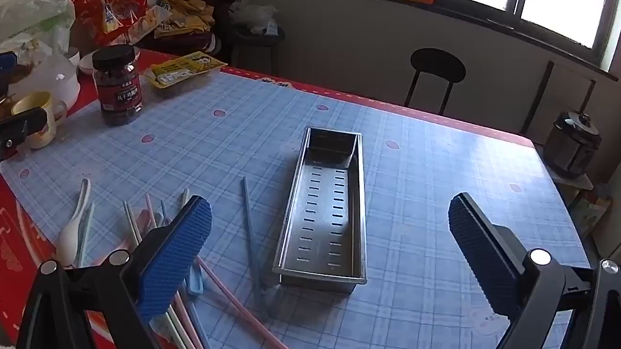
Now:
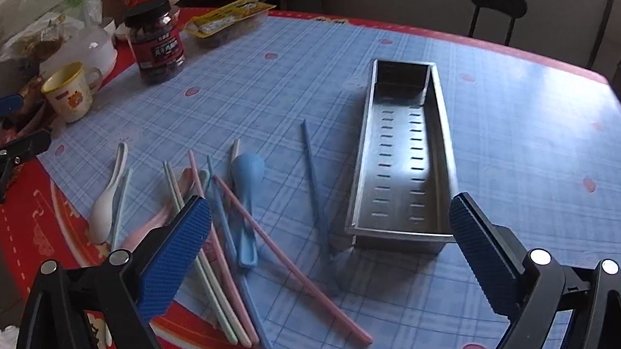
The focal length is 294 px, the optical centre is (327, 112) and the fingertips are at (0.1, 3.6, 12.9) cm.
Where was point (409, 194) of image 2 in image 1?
[328, 245]
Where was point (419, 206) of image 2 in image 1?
[336, 254]
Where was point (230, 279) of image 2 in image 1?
[181, 304]
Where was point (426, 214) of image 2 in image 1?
[342, 261]
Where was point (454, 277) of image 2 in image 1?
[364, 311]
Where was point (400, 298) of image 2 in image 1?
[318, 326]
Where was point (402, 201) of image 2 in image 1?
[322, 250]
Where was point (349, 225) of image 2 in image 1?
[276, 266]
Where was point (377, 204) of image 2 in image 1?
[301, 251]
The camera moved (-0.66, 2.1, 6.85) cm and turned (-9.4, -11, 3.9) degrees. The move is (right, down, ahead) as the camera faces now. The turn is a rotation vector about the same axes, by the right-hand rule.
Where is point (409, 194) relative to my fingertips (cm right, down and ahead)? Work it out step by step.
In image 1: (328, 245)
Lens distortion: too large to triangulate
Estimated depth ≈ 28.9 cm
Right of the camera ≈ 8.5 cm
Down from the camera ≈ 8.6 cm
Offset = (right, down, depth) − fingertips = (8.5, 8.6, 28.9) − (0.1, 3.6, 12.9) = (8.4, 5.0, 16.0) cm
If I closed now, would that point be between the fingertips? no
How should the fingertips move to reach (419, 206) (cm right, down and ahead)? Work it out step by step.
In image 1: (336, 254)
Lens distortion: too large to triangulate
Estimated depth ≈ 27.7 cm
Right of the camera ≈ 9.4 cm
Down from the camera ≈ 9.5 cm
Offset = (right, down, depth) − fingertips = (9.4, 9.5, 27.7) − (0.1, 3.6, 12.9) = (9.3, 5.9, 14.8) cm
If I closed now, would that point be between the fingertips? no
